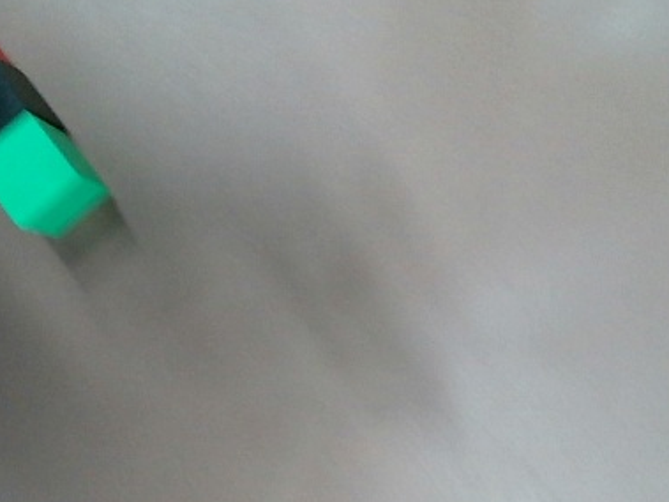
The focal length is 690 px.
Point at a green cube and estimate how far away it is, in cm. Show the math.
Pixel: (32, 167)
Edges: (1, 131), (76, 220)
Size in pixels = √((76 - 1)² + (220 - 131)²) = 116 px
Real size ≈ 4.9 cm
Distance from the camera = focal length × real size / size in pixels = 690 × 4.9 / 116 = 29.1 cm
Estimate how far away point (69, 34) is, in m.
0.323
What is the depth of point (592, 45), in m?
0.299
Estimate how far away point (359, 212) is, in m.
0.315
